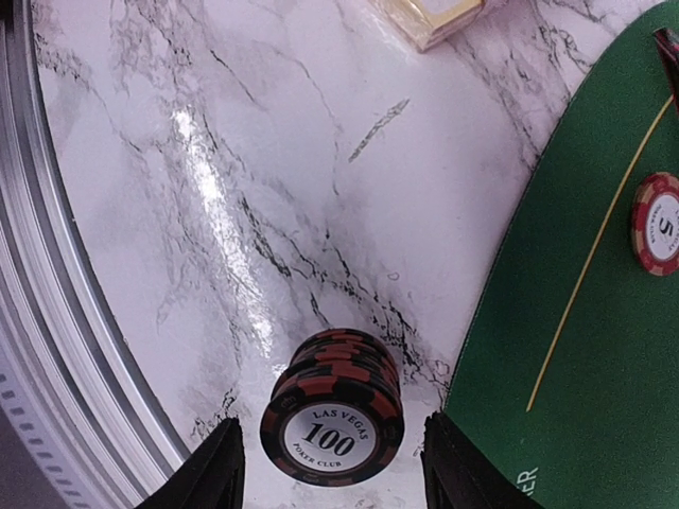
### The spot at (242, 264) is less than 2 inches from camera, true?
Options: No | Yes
No

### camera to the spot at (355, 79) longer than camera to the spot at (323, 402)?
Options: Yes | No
Yes

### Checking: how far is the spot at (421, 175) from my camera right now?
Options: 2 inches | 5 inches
5 inches

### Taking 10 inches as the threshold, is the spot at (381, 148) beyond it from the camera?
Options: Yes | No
No

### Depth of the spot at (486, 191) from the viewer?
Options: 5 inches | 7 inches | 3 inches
5 inches

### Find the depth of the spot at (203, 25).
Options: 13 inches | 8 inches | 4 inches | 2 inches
4 inches

